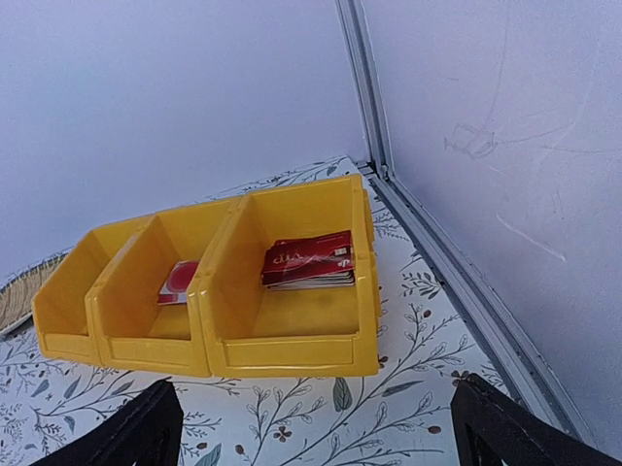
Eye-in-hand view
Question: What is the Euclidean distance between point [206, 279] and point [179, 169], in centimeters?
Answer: approx. 35.7cm

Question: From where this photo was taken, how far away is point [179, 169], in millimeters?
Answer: approx. 521mm

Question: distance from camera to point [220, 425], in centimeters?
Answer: approx. 21.0cm

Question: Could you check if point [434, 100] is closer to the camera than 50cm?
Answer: yes

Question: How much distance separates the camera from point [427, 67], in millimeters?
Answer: approx. 302mm

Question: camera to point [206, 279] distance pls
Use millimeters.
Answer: approx. 227mm

